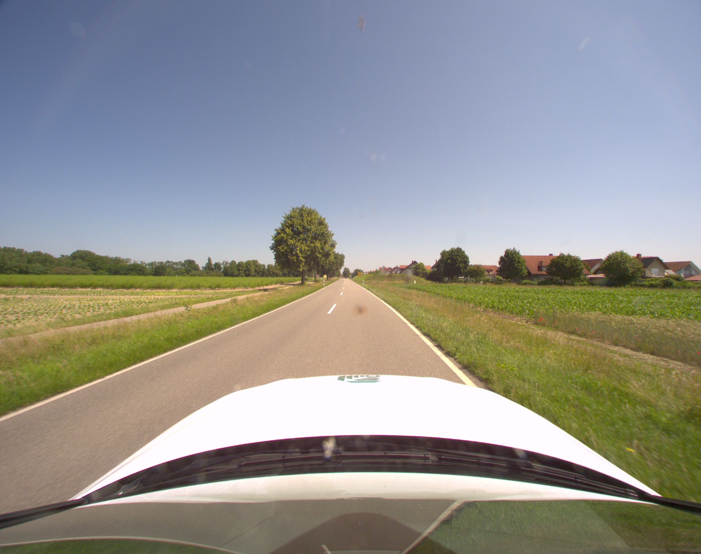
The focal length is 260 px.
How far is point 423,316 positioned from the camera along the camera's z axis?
8938 millimetres

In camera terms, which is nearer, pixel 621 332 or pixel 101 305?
pixel 621 332

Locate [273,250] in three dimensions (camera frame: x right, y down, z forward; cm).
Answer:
(-1200, -361, 3830)

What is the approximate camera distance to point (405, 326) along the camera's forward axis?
792cm

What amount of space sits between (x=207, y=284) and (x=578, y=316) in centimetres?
4923

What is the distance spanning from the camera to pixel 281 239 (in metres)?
36.6

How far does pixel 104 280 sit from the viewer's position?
50.7 m

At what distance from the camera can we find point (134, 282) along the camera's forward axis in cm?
4226

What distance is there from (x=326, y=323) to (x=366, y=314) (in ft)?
7.36

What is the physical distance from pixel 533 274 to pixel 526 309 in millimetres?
75876

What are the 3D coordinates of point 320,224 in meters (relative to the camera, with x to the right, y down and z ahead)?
(-5.18, -7.33, 38.65)

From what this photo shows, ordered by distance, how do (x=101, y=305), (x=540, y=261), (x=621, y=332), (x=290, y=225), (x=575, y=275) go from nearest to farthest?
(x=621, y=332) < (x=101, y=305) < (x=290, y=225) < (x=575, y=275) < (x=540, y=261)

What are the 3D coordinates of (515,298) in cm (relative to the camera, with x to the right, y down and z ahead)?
(1475, 211, 2415)

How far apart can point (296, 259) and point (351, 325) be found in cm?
2823

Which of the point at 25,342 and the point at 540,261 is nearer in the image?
the point at 25,342

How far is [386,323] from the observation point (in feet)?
28.1

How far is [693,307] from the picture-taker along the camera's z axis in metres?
18.2

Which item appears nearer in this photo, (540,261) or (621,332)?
(621,332)

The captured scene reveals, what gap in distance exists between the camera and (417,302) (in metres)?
14.8

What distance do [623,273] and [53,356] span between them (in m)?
89.2

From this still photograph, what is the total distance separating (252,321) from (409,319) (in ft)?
19.0

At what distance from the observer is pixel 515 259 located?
229 feet

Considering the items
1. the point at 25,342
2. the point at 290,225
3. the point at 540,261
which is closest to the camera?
the point at 25,342
